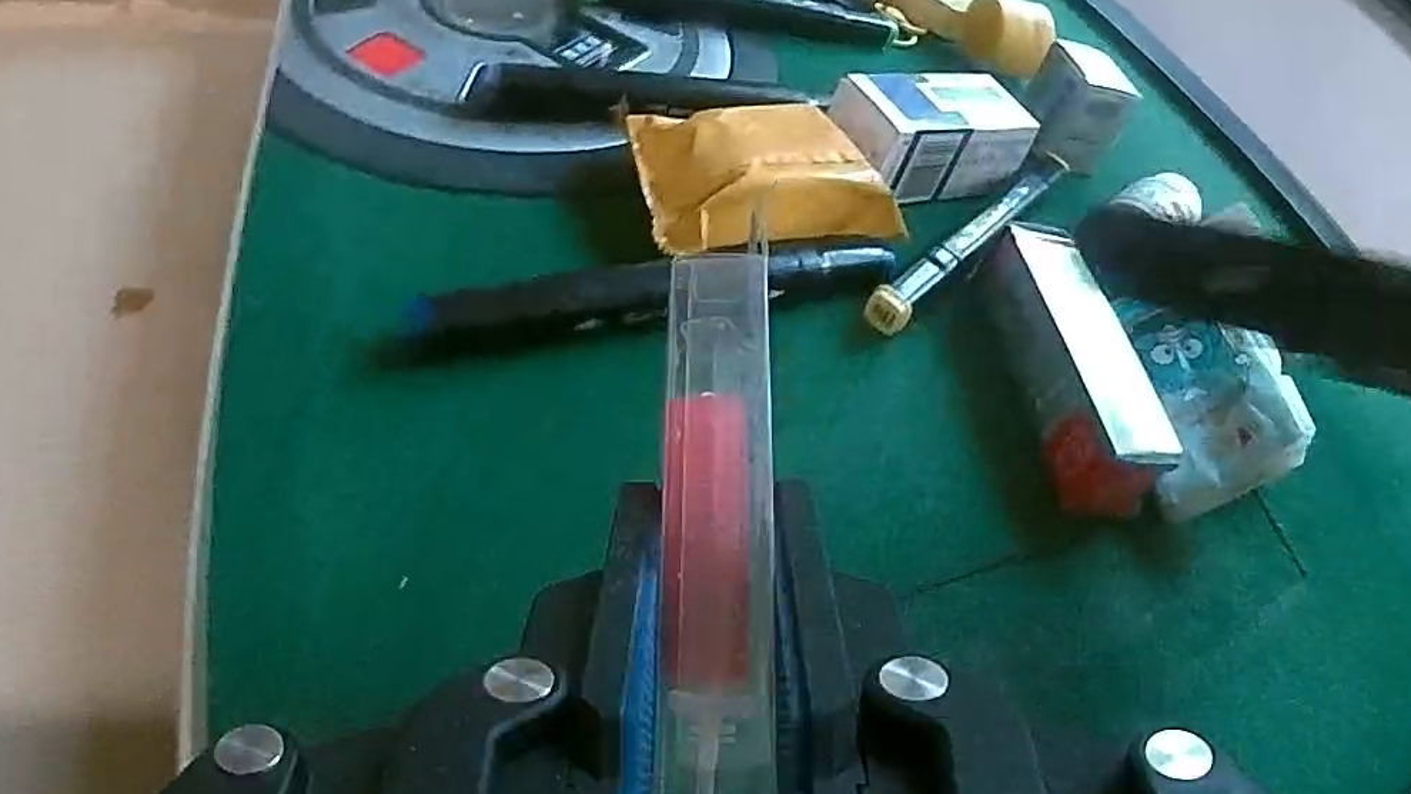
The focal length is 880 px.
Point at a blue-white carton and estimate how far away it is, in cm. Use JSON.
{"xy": [936, 133], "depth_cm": 27.4}
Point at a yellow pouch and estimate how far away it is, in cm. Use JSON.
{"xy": [758, 183], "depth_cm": 23.8}
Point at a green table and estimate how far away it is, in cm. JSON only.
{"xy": [444, 469], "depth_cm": 18.1}
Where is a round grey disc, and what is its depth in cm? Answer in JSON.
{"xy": [472, 54], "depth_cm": 28.8}
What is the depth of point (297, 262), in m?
0.207
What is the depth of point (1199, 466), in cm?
21.4
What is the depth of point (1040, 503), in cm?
22.0
